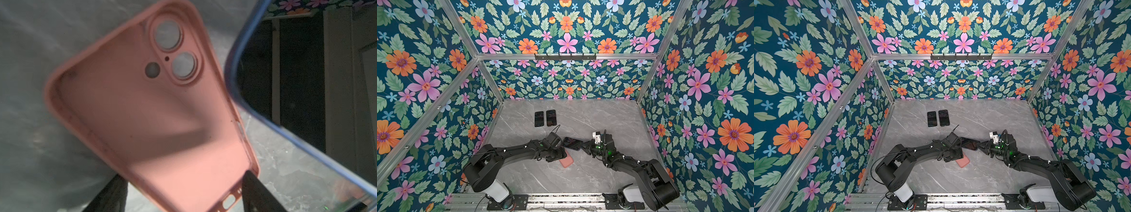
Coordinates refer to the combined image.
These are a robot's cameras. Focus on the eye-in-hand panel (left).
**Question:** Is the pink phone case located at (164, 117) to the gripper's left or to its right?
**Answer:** left

